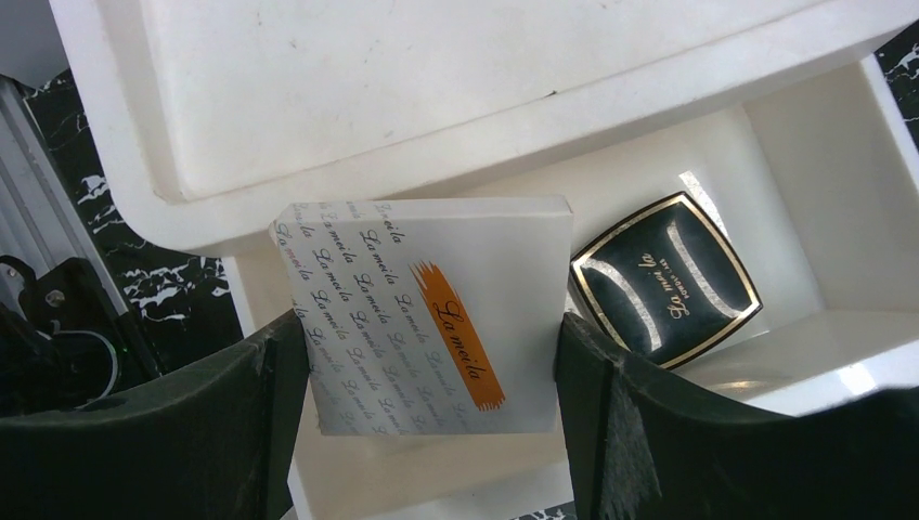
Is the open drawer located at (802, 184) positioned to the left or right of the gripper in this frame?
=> right
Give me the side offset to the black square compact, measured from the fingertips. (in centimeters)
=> 9.9 centimetres to the right
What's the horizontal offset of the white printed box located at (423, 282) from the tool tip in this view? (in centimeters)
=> 0.2 centimetres to the left
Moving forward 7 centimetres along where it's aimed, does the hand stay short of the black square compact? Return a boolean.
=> false
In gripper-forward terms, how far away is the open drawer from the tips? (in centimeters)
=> 7.3 centimetres
